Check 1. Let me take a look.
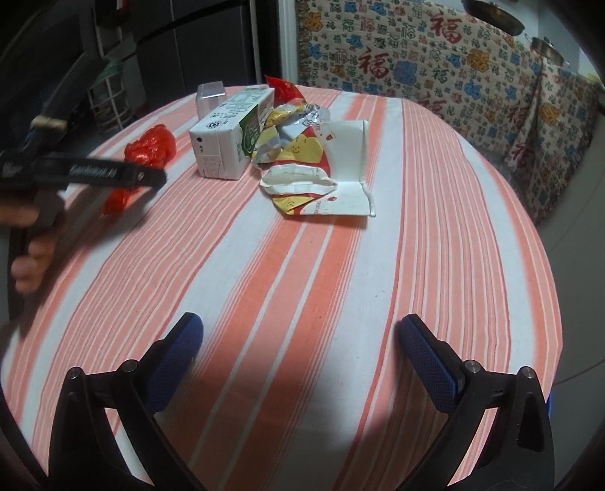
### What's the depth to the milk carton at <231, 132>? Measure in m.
Approximately 0.145 m.

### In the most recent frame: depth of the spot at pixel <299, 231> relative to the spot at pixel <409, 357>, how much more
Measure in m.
It's 0.055 m farther away.

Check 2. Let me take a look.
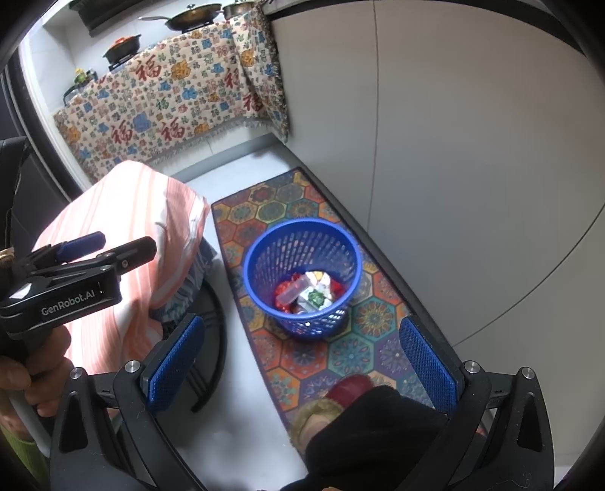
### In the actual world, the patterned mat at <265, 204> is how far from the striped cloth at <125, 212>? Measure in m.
~0.635 m

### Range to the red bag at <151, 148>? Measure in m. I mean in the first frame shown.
Its depth is about 0.177 m.

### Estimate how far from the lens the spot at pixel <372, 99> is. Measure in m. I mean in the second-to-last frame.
I'd estimate 0.305 m.

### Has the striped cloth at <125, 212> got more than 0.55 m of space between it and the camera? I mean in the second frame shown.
no

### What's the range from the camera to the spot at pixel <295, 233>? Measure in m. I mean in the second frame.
Around 0.556 m.

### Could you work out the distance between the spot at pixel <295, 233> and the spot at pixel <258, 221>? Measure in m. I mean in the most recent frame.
~0.375 m

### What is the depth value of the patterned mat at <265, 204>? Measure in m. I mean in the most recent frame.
Estimated at 0.942 m.

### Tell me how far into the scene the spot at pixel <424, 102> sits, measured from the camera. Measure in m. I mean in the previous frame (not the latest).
Roughly 0.619 m.

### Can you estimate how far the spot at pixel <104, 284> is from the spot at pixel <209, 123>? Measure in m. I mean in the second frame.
1.068 m or so.

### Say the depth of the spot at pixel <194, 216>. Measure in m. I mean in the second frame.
Somewhere near 0.447 m.

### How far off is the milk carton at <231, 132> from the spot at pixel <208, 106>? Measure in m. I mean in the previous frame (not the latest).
About 0.082 m apart.

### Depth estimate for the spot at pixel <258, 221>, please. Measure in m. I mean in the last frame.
0.891 m or so.

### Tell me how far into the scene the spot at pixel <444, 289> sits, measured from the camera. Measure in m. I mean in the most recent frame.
Roughly 0.394 m.

